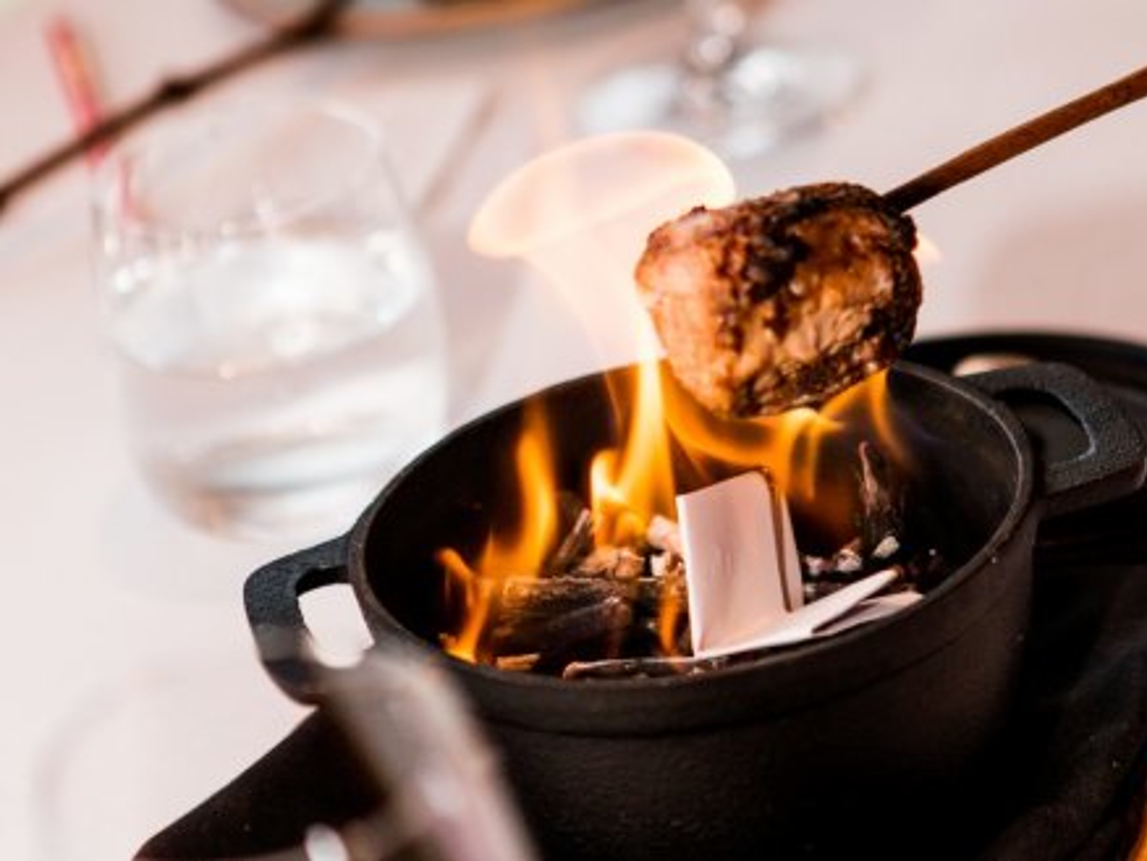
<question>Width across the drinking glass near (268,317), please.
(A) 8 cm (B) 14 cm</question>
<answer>A</answer>
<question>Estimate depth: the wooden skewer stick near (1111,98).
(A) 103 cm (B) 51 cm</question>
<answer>B</answer>
